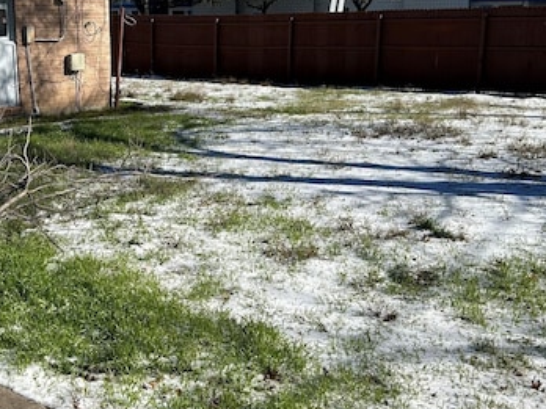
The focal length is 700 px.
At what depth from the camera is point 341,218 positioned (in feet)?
20.6

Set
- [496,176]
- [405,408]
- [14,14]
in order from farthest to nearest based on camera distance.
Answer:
1. [14,14]
2. [496,176]
3. [405,408]

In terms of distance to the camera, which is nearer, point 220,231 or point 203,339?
point 203,339

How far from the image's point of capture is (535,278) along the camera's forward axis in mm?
4943

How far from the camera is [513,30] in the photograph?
17.4 meters

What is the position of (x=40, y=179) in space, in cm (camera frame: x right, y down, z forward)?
(-241, -26, 701)

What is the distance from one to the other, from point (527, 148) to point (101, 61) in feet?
27.9

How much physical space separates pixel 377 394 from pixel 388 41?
16.7m

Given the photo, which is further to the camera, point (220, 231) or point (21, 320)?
point (220, 231)

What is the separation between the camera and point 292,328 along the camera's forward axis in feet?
13.4

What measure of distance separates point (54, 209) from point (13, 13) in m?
7.27

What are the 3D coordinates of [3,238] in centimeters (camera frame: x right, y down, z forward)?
(-214, 28, 539)

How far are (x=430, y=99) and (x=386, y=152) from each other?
7.26m

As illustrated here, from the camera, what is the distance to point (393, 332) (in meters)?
4.05

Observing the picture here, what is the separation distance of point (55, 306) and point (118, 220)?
6.41ft

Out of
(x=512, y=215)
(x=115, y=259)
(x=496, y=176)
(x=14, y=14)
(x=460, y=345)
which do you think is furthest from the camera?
(x=14, y=14)

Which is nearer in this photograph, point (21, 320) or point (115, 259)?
point (21, 320)

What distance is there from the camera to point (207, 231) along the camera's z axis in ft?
19.1

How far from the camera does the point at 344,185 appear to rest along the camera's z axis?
7.52 m

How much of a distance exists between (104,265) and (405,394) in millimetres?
2375

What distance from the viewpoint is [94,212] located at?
6315 millimetres

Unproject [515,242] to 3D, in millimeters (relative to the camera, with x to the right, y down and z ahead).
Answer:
(1886, 291, 5716)

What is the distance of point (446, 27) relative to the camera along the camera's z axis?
18.1m
